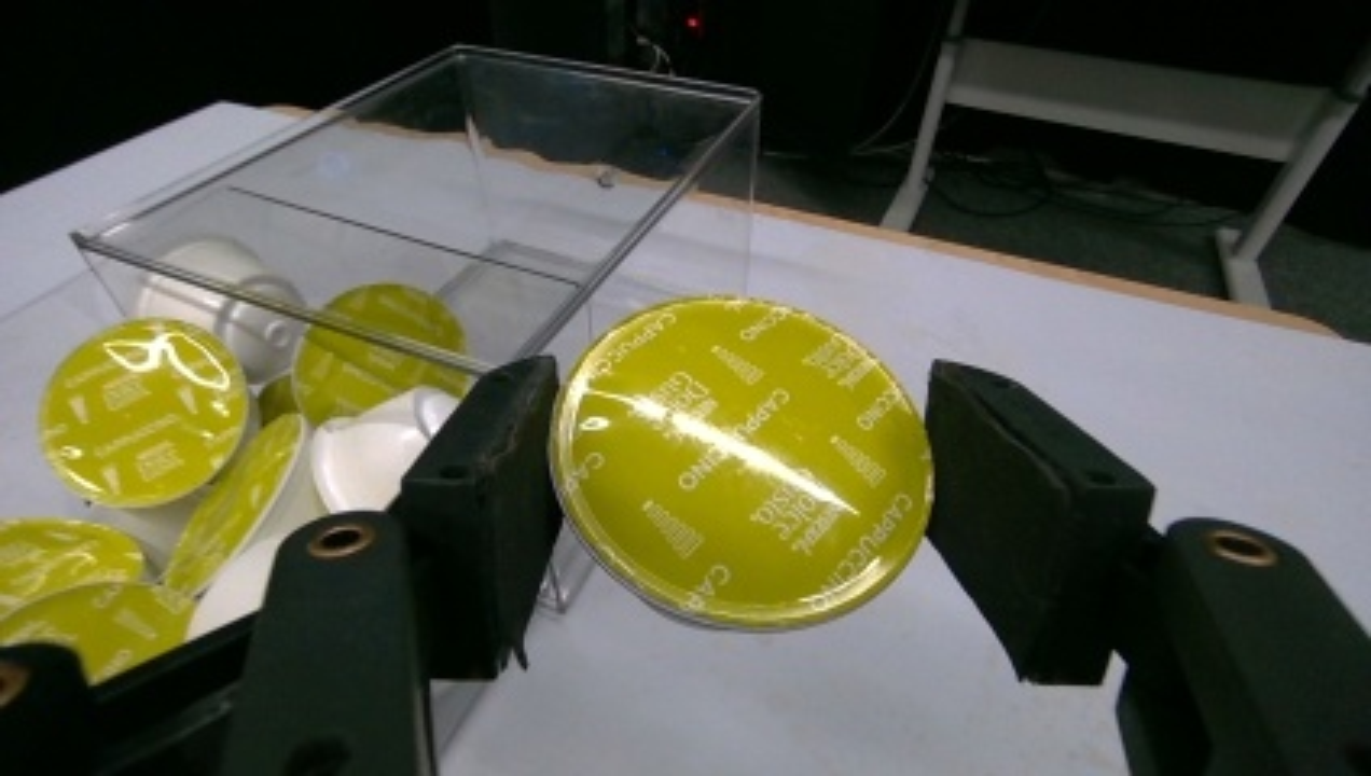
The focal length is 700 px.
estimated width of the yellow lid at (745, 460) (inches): 1.9
